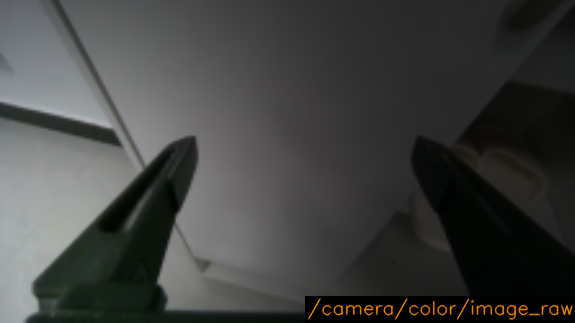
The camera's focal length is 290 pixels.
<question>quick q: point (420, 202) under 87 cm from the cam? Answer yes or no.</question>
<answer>Yes.</answer>
